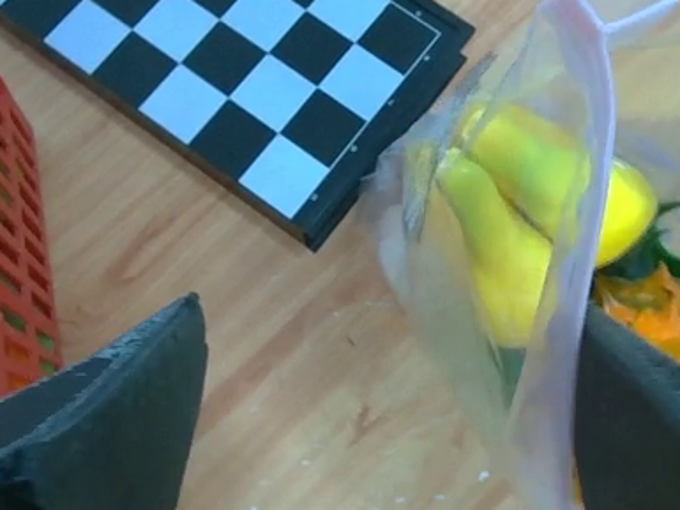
In this image, the depth of point (419,445) is roughly 41.9 centimetres.
In this image, the depth of point (235,219) is roughly 45.2 centimetres.
In this image, the depth of point (177,244) is roughly 44.9 centimetres.
